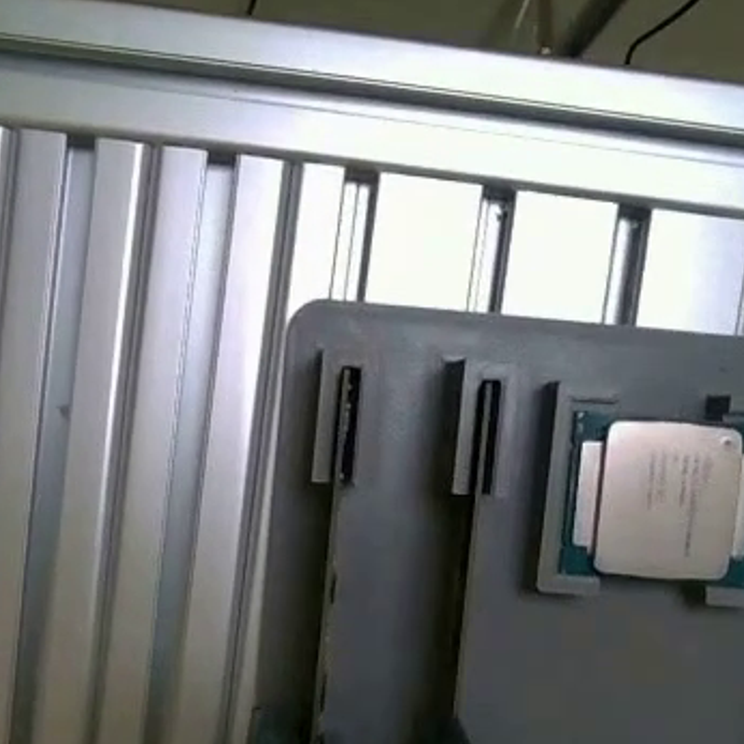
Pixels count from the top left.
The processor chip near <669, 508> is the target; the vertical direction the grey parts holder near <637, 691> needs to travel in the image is up.
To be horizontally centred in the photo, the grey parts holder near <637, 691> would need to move left.
